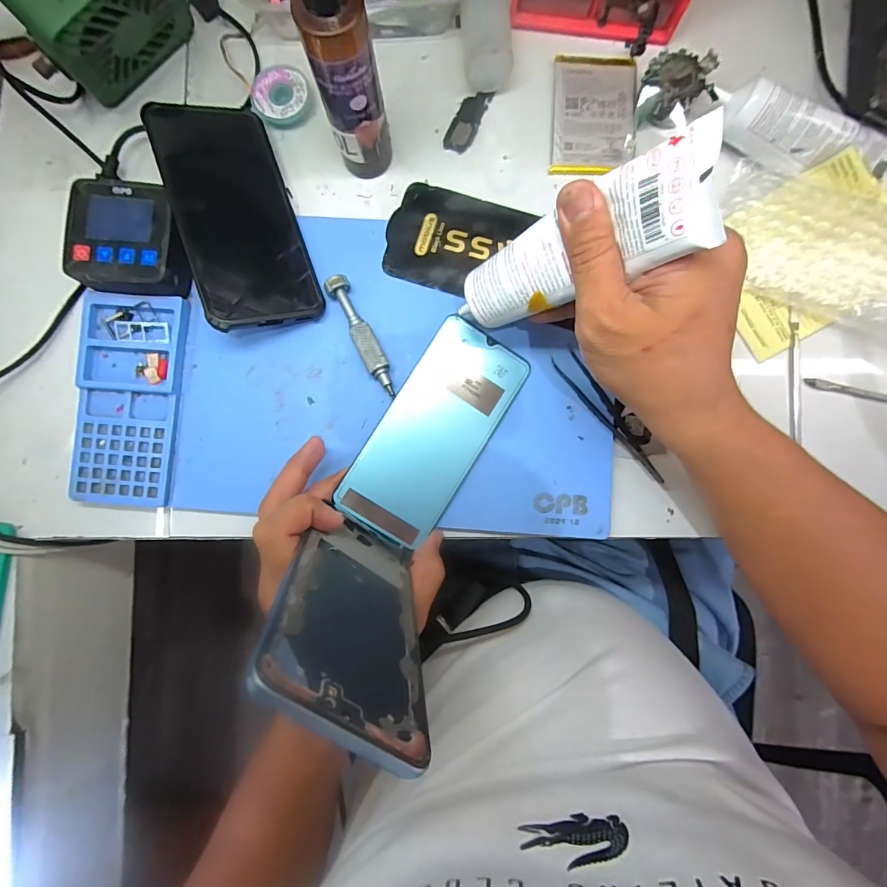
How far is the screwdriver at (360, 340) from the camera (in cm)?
30.7
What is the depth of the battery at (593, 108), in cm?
32.8
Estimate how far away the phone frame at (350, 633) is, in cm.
21.2
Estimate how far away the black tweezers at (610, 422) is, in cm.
30.3
